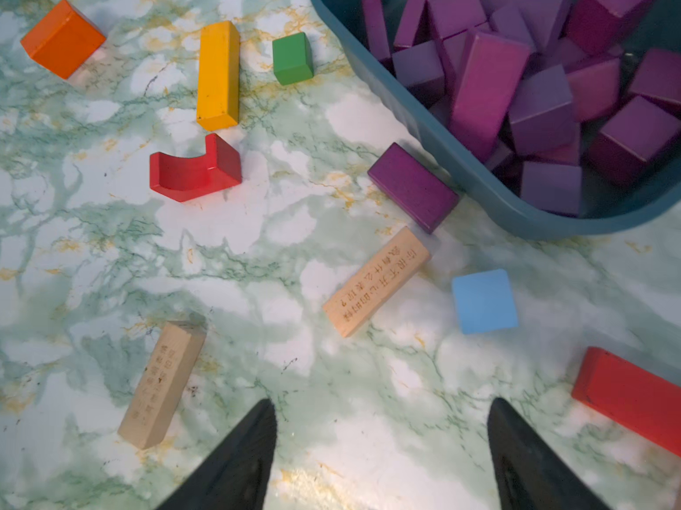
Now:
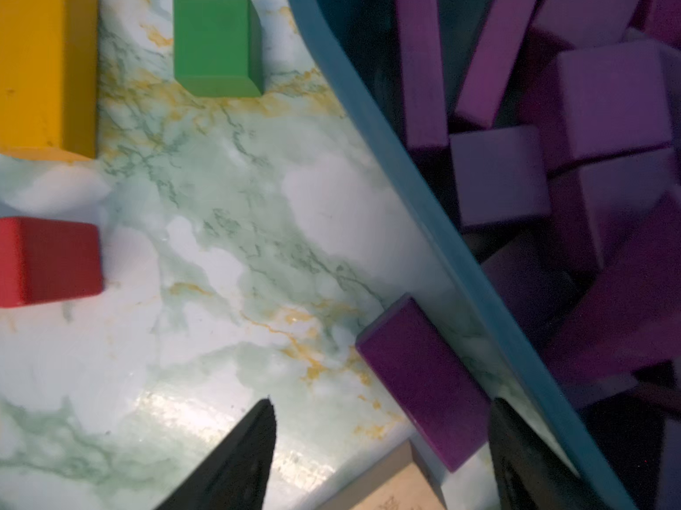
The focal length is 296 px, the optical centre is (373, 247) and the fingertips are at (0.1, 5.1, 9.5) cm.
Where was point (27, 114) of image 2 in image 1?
[214, 102]
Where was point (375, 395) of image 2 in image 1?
[384, 210]
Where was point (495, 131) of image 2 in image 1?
[413, 47]
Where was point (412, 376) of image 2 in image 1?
[399, 179]
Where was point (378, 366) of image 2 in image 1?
[380, 178]
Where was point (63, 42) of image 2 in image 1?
[228, 71]
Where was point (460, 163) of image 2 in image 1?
[399, 63]
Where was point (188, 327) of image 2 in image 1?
[282, 192]
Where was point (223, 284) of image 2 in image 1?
[299, 168]
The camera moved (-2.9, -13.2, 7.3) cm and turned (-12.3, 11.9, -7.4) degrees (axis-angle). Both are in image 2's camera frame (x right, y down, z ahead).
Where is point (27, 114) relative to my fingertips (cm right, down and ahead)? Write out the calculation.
Match in image 1: (214, 102)
Lens distortion: small
Corrected for the turn = (214, 102) rotated by (12.3, -11.9, 7.4) degrees = (118, -54)
Parallax in y = -54 - 114 = -168 px
Pixels from centre = -54 - 247 = -301 px
Depth = (focal length · move down - pixels from centre · move ahead) / parallax = (296 · (-13.2) - (-301) · 7.3) / (-168) = (-3907.2 - (-2197.3)) / (-168) = -1709.9 / (-168) = 10.2 cm
Right of the camera ≈ -12.0 cm
Down from the camera ≈ -4.3 cm
Offset = (right, down, depth) - fingertips = (-12.0, -4.3, 10.2) - (0.1, 5.1, 9.5) = (-12.1, -9.4, 0.7) cm
Would closing now pinch that exact spot? no
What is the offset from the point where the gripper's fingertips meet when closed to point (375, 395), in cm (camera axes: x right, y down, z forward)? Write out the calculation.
Match in image 1: (384, 210)
Lens distortion: small
Corrected for the turn = (384, 210) rotated by (12.3, -11.9, 7.4) degrees = (330, 139)
Parallax in y = 139 - 395 = -256 px
Pixels from centre = 139 - 247 = -108 px
Depth = (focal length · move down - pixels from centre · move ahead) / parallax = (296 · (-13.2) - (-108) · 7.3) / (-256) = (-3907.2 - (-788.4)) / (-256) = -3118.8 / (-256) = 12.2 cm
Right of the camera ≈ 0.1 cm
Down from the camera ≈ 5.7 cm
Offset = (right, down, depth) - fingertips = (0.1, 5.7, 12.2) - (0.1, 5.1, 9.5) = (0.0, 0.6, 2.7) cm
Would closing now pinch that exact spot? no
